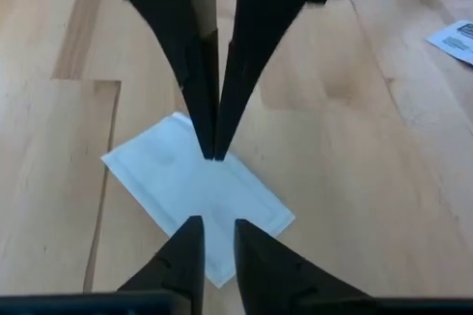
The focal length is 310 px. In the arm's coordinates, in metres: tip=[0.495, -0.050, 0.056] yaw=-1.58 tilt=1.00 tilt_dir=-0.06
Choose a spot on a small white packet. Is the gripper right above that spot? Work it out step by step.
Small white packet: at (466, 40)
Spot straight below the gripper: (211, 268)
Gap right in the picture ≈ 0.201 m
Gap up in the picture ≈ 0.176 m
Picture right, in the arm's axes = (cos(yaw), sin(yaw)) = (cos(-1.58), sin(-1.58)) = (-0.009, -1.000)
Picture up, in the arm's axes = (-sin(yaw), cos(yaw)) = (1.000, -0.009)
Move = gap right · picture right + gap up · picture up = 0.201 · (-0.009, -1.000) + 0.176 · (1.000, -0.009) = (0.174, -0.203) m
Goal = tip + move = (0.495, -0.050) + (0.174, -0.203) = (0.669, -0.253) m
Length of the move = √(0.174² + (-0.203)²) = 0.267 m
Lined up (within 0.02 m)? 0.267 ≥ 0.02, so no
